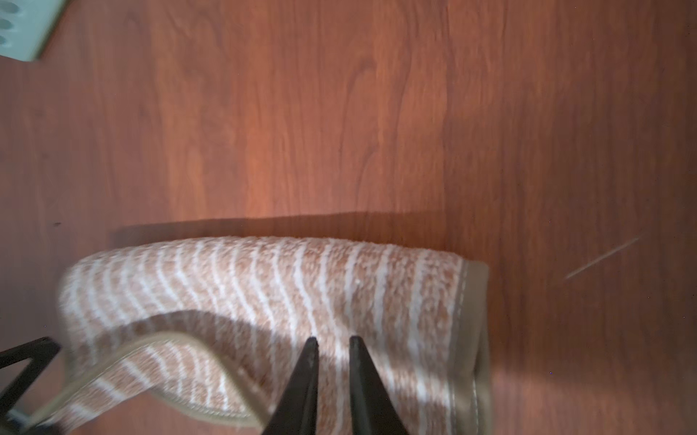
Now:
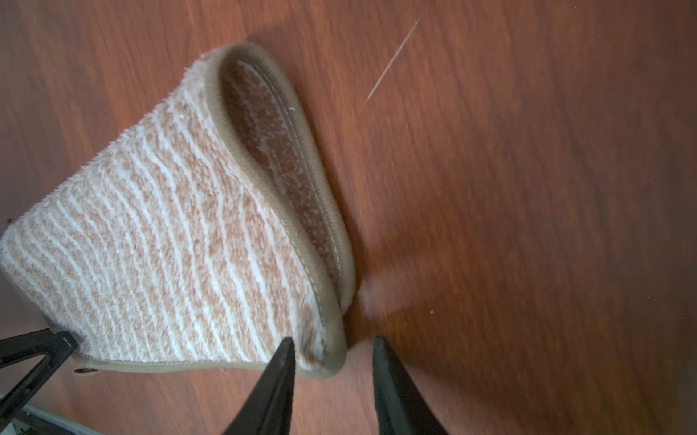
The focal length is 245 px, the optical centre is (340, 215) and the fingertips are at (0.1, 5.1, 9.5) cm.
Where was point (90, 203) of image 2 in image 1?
[202, 282]
